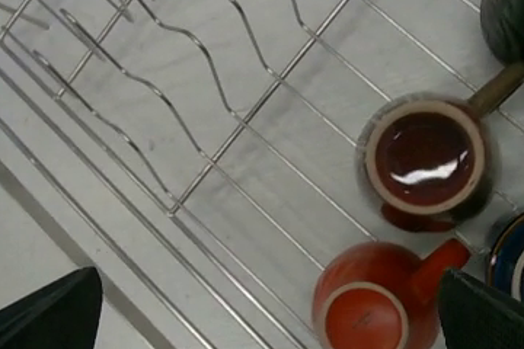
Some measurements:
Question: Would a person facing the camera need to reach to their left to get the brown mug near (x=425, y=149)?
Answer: yes

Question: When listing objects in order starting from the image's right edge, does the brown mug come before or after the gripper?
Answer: before

